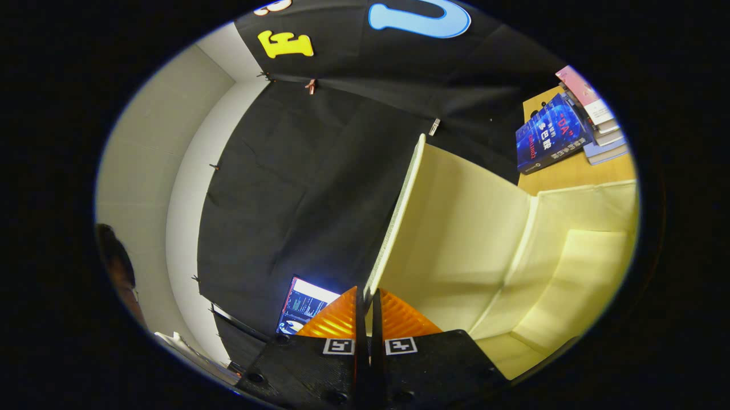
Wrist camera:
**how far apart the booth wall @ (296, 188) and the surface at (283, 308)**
669 millimeters.

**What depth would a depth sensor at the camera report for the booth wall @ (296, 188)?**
833 millimeters.

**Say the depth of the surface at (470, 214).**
162 millimeters.

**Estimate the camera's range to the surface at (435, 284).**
163 millimeters.

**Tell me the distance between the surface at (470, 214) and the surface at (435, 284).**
85 millimeters.

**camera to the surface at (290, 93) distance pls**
831 millimeters.

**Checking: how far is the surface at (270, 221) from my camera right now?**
830 millimeters.

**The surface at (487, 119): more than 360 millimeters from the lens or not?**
Yes.

